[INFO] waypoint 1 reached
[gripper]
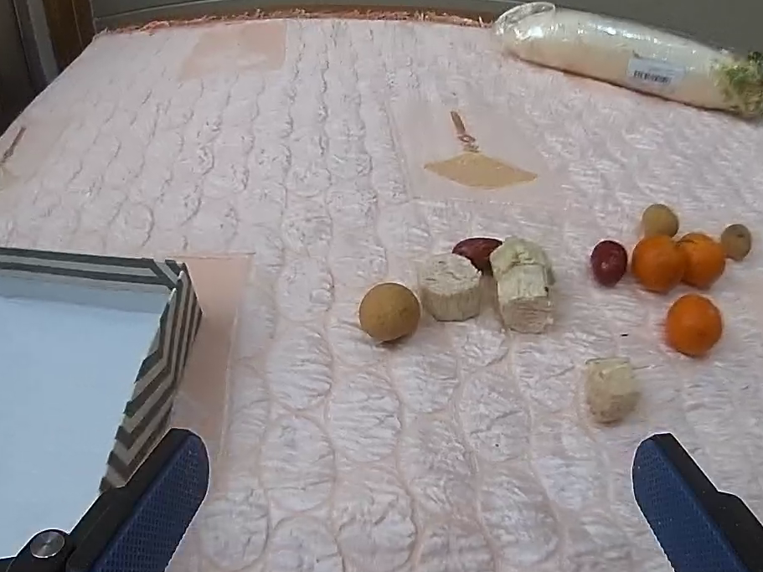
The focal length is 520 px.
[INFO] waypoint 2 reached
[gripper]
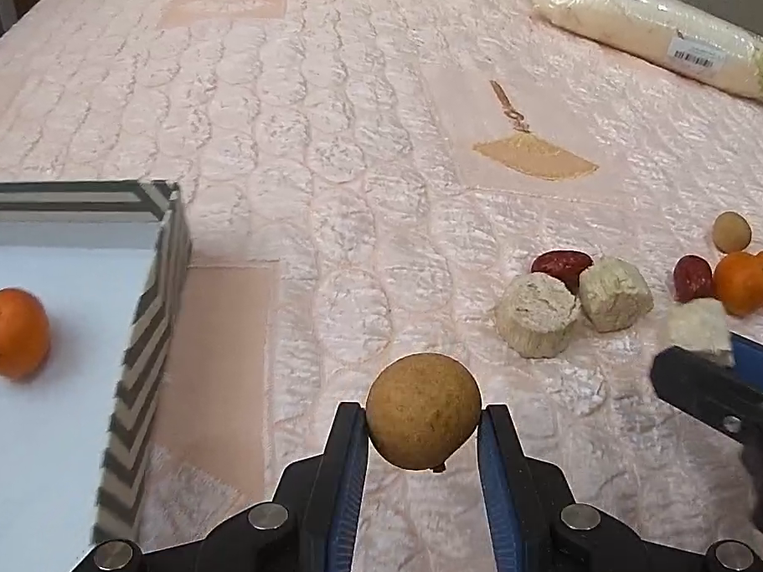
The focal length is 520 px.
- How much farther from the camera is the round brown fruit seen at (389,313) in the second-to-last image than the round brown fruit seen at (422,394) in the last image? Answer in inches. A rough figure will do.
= 4
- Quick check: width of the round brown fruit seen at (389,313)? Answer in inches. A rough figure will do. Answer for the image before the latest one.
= 1
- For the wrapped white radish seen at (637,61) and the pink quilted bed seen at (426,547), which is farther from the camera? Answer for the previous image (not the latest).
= wrapped white radish
